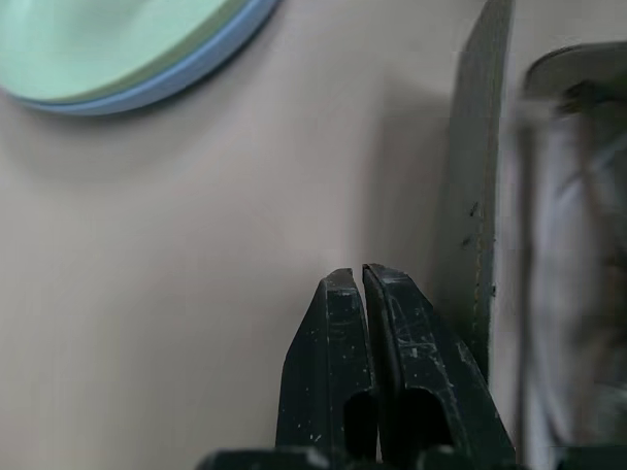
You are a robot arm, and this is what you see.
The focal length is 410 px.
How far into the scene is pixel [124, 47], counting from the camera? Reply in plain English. In this image, the depth of pixel [124, 47] is roughly 19.7 cm.
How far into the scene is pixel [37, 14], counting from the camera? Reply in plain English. In this image, the depth of pixel [37, 14] is roughly 21.7 cm.
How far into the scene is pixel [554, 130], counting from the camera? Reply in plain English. In this image, the depth of pixel [554, 130] is roughly 12.9 cm.
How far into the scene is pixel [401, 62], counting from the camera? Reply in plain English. In this image, the depth of pixel [401, 62] is roughly 15.1 cm.
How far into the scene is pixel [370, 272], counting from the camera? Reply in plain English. In this image, the depth of pixel [370, 272] is roughly 9.3 cm.
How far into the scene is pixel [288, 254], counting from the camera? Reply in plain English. In this image, the depth of pixel [288, 254] is roughly 14.6 cm.
